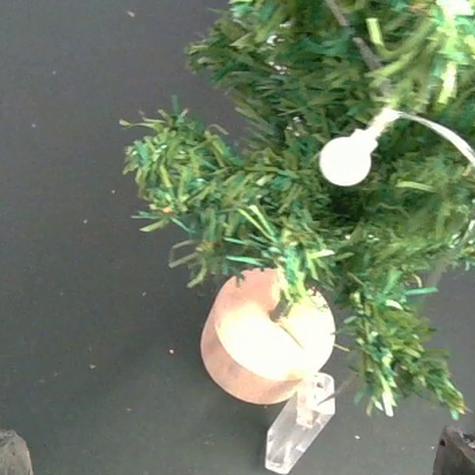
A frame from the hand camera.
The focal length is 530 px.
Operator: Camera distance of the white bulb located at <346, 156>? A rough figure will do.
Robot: ~17 centimeters
